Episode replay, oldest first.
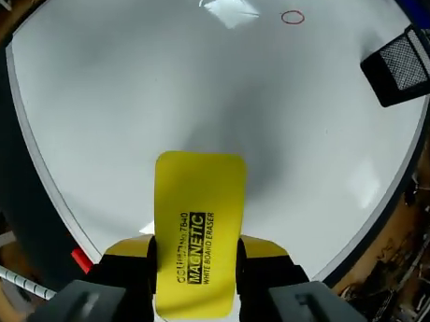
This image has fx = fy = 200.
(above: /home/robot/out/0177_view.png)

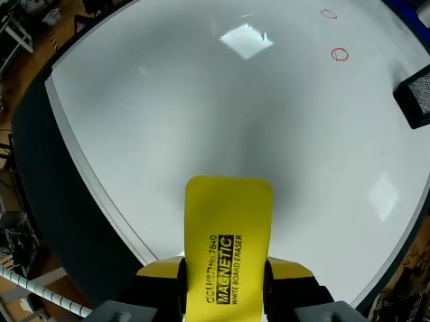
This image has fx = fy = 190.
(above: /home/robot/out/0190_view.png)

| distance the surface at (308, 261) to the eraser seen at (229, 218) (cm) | 13.2 |
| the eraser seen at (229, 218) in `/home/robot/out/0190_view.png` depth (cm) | 9.1 |
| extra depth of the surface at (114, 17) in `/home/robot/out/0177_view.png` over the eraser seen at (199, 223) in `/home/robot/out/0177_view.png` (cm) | 7.5 |
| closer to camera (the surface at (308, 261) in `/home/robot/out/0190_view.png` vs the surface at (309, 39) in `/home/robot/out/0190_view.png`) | surface at (308, 261) in `/home/robot/out/0190_view.png` |
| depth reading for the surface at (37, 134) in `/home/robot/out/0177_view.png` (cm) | 15.7 |
